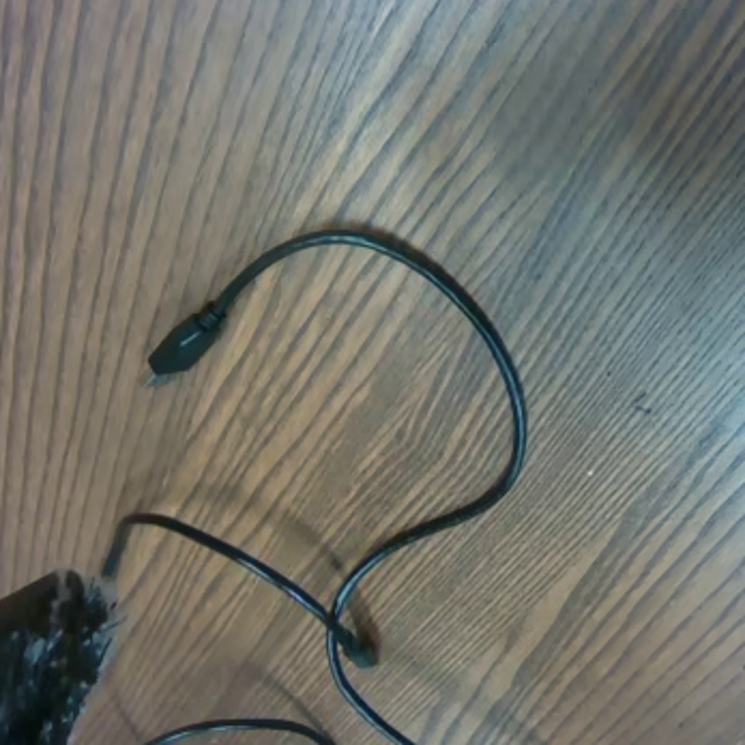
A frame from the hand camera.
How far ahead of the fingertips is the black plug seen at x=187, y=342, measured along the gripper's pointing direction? ~17.5 cm
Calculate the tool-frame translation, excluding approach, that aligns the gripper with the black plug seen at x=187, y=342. 10.5 cm to the left and 3.5 cm down
